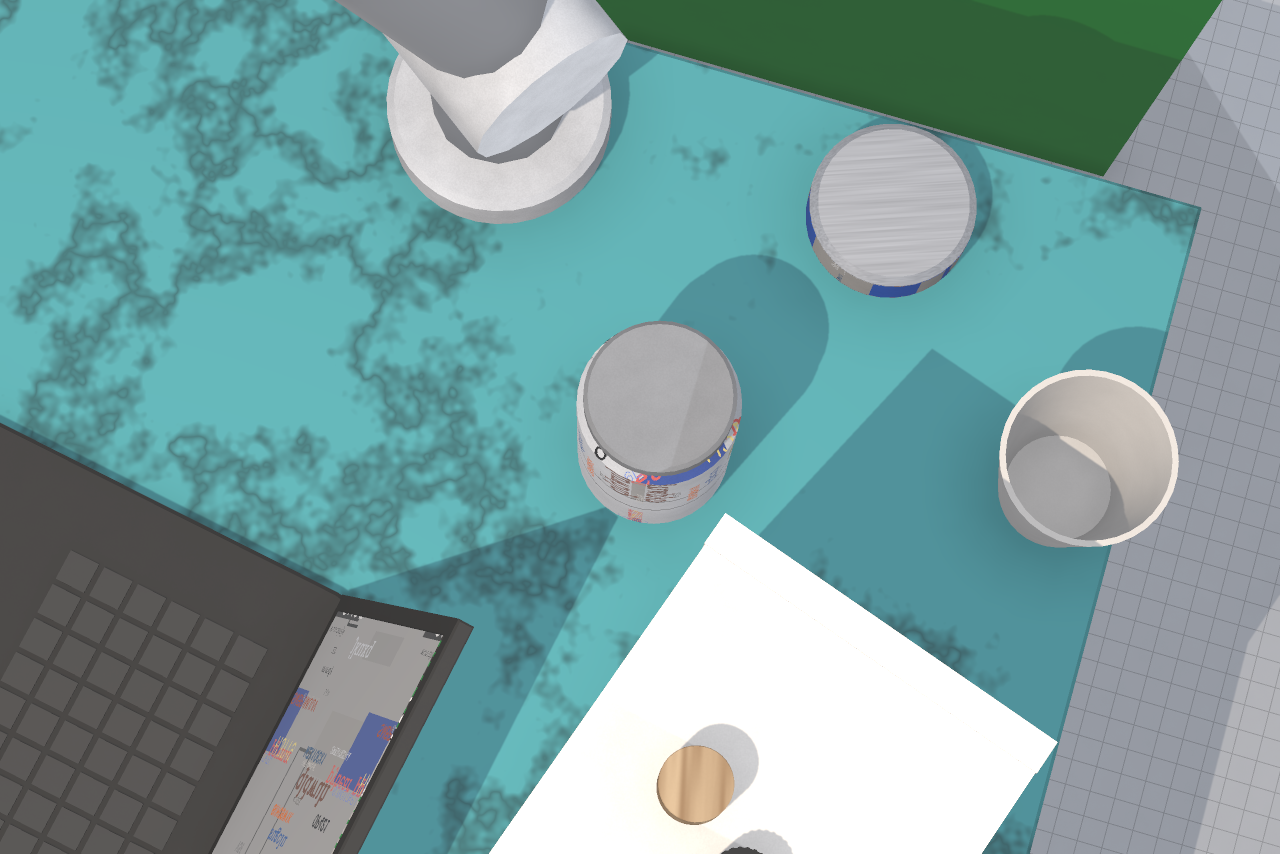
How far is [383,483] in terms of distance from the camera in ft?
4.879

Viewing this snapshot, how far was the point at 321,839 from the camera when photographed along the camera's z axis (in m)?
1.279

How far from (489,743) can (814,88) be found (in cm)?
84.8

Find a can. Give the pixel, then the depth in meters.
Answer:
[890,210], 1.480 meters

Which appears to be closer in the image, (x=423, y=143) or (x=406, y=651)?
(x=406, y=651)

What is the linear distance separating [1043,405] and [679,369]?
7.94 inches

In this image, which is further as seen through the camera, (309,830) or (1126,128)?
(1126,128)

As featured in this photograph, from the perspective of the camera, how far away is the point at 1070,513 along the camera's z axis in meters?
1.487

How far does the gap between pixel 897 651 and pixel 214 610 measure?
433 mm

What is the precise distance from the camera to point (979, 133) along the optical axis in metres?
2.169

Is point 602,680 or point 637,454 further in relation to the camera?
point 602,680

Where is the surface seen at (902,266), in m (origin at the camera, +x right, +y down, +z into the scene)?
(0.132, -0.081, 1.475)

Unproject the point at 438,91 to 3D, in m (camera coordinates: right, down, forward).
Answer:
(-0.092, -0.153, 1.339)

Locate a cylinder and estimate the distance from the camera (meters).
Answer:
(695, 785), 1.128 meters

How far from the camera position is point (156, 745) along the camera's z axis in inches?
57.06

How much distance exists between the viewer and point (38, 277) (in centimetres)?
150.2

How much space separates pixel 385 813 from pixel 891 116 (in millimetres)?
902

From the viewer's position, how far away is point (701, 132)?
4.993 feet

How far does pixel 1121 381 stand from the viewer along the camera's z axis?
140.3 centimetres
